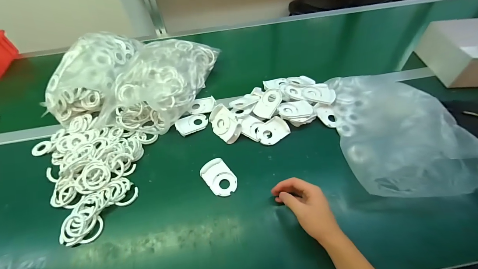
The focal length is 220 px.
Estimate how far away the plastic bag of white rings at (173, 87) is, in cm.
62.1
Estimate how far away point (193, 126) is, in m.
0.567
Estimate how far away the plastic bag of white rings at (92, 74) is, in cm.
63.3
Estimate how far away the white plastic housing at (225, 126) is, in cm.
55.3
